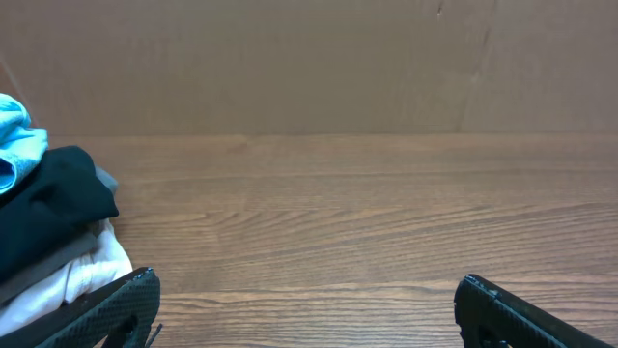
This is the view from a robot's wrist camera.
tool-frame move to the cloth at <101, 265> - left: 190 millimeters, down: 127 millimeters, forward: 148 millimeters
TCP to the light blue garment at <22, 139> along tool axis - 209 millimeters
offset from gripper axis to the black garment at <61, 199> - left: 192 millimeters, down: 51 millimeters
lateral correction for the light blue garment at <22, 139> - left
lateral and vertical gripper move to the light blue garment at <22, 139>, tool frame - left: 274 millimeters, down: 28 millimeters
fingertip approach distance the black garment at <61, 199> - 136 millimeters
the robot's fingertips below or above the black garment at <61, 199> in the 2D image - below
